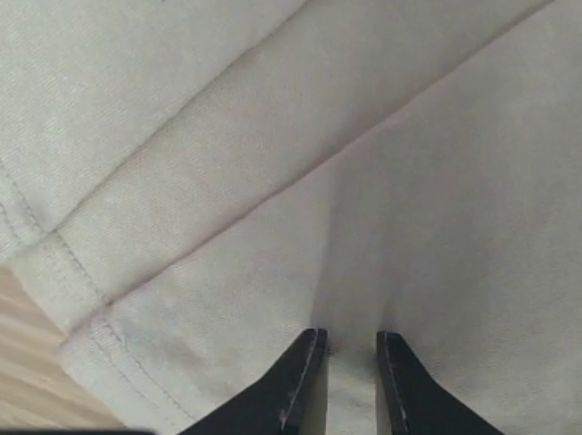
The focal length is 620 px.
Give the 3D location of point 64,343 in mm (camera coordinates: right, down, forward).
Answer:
(-65, 37, 186)

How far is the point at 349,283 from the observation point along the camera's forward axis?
147 mm

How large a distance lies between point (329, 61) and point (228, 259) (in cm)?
5.5

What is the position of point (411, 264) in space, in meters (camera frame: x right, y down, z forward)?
(0.027, 0.011, 0.140)

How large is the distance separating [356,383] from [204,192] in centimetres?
6.1

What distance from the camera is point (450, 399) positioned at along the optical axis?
9.8 cm

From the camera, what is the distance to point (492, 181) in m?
0.128

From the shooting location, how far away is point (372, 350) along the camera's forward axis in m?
0.150

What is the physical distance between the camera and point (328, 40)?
132 millimetres

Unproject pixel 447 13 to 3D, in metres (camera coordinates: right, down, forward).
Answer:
(0.031, -0.040, 0.123)

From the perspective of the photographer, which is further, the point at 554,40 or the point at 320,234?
the point at 320,234

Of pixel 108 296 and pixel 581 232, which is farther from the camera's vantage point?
pixel 108 296

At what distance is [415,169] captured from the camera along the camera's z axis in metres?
0.133

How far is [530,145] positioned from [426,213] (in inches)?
1.02

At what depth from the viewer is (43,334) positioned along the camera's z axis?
7.60 inches

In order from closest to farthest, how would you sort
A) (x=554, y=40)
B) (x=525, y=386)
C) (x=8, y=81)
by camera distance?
(x=554, y=40) < (x=525, y=386) < (x=8, y=81)

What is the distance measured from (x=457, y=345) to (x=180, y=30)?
0.309ft

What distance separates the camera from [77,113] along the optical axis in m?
0.160

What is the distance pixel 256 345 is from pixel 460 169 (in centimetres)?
7.0

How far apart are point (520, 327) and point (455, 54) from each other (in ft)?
0.201

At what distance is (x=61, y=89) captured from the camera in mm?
160

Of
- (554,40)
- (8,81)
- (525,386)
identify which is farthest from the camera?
(8,81)
